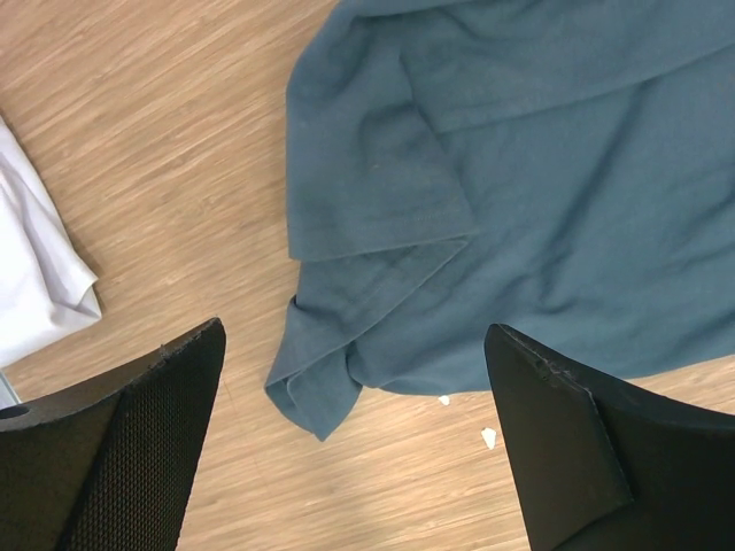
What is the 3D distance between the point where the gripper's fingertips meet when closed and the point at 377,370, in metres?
0.173

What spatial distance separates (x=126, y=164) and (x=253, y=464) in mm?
241

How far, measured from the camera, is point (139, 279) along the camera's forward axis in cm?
33.1

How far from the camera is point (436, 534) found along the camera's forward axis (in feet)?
1.108

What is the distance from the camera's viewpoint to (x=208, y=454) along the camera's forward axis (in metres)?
0.355

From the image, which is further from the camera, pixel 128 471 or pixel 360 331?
pixel 360 331

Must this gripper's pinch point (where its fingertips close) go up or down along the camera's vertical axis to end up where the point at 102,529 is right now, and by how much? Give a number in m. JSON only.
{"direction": "down", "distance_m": 0.026}

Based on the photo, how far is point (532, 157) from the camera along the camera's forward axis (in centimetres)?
27.0

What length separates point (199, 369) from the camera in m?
0.125

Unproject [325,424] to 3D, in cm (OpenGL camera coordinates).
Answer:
(-3.0, -10.2, -31.4)

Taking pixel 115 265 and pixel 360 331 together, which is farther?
pixel 115 265

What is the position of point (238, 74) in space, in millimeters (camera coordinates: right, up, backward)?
(-84, 131, -287)

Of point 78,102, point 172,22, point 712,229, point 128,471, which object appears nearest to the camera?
point 128,471

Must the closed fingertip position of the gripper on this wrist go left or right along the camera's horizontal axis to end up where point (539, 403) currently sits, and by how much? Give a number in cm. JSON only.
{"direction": "right", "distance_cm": 4.4}

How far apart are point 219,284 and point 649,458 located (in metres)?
0.295

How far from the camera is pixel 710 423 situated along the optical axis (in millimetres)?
66

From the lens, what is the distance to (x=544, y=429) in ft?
0.339

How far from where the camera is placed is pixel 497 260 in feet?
0.942

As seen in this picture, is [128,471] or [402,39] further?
[402,39]

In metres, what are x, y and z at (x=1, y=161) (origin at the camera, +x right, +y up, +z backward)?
(-0.248, 0.079, -0.301)

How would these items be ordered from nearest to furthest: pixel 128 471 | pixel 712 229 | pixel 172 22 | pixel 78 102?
1. pixel 128 471
2. pixel 712 229
3. pixel 172 22
4. pixel 78 102

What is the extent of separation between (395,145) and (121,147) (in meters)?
0.191

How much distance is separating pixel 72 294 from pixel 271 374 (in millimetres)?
152

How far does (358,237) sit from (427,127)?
8.0cm

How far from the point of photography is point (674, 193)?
0.860 feet

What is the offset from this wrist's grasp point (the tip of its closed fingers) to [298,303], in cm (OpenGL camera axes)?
(-4.3, 0.1, -14.9)

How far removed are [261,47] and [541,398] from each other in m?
0.270
